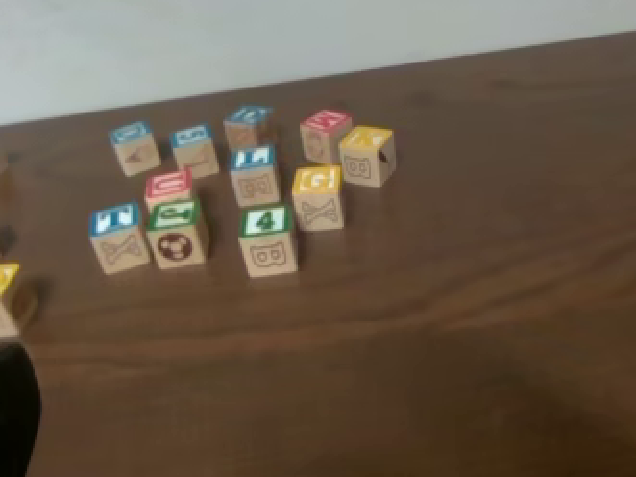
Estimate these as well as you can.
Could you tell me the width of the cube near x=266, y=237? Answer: 30 mm
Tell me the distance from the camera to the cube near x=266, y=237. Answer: 362 mm
